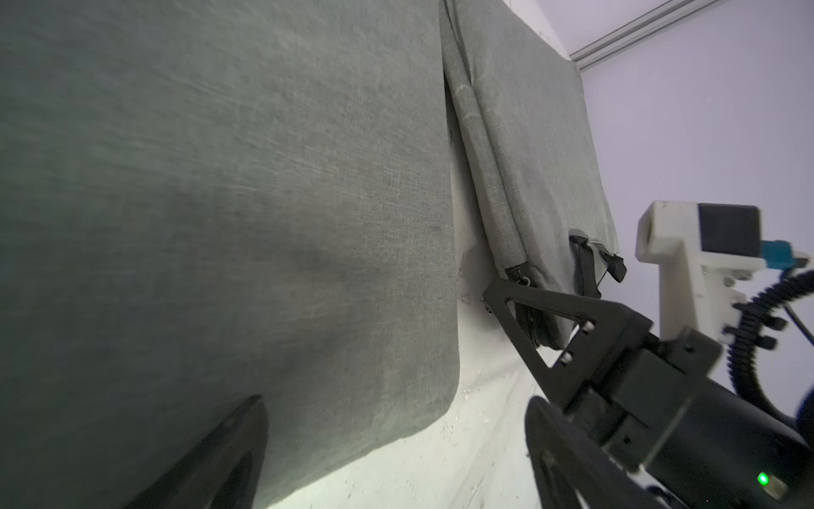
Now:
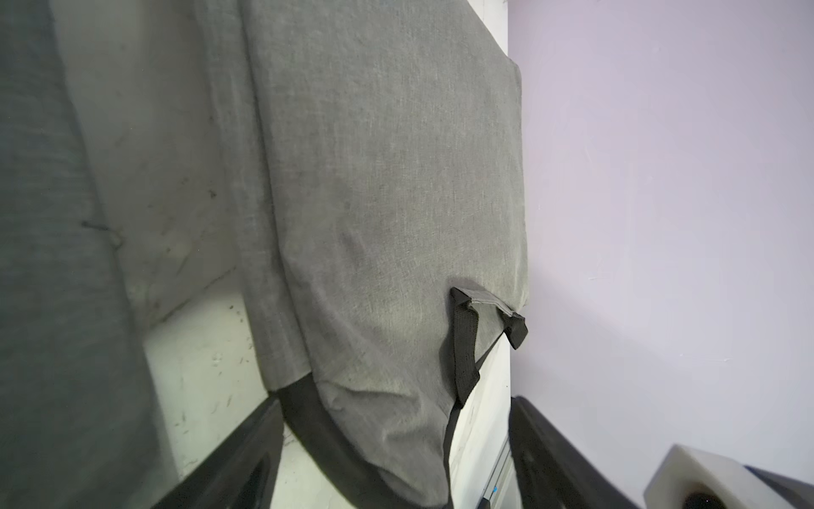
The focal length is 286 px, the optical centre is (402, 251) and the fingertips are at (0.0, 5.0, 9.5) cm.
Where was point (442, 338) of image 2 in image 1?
[573, 271]
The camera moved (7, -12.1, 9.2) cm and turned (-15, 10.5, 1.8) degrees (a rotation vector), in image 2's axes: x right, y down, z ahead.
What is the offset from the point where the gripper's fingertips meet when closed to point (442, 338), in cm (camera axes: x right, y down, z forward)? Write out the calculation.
Match in image 1: (573, 271)
Lens distortion: small
With the camera's turn undone = (573, 271) rotated by (15, -10.5, -1.8) degrees = (510, 192)
Disparity in y = 192 − 338 = -146 px
Pixels from centre = 192 − 251 = -59 px
Depth = (focal length × move down − pixels from centre × move ahead) ÷ disparity = (286 × (-12.1) − (-59) × 9.2) ÷ (-146) = (-3460.6 − (-542.8)) ÷ (-146) = -2917.8 ÷ (-146) = 20.0 cm
Right of the camera ≈ 2.8 cm
Down from the camera ≈ 5.7 cm
From the fingertips = (right, down, depth) − fingertips = (2.8, 5.7, 20.0) − (0.0, 5.0, 9.5) = (2.8, 0.7, 10.5) cm
Is that point where the fingertips would close? no
